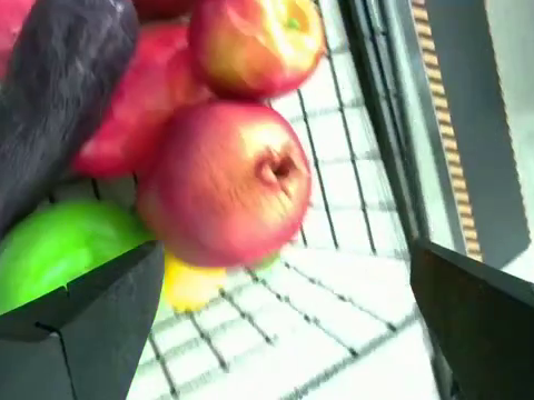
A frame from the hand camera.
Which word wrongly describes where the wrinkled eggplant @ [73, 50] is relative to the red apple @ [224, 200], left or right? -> right
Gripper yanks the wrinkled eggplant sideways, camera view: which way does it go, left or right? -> right
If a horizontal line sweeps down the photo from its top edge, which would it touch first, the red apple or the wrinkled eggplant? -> the wrinkled eggplant
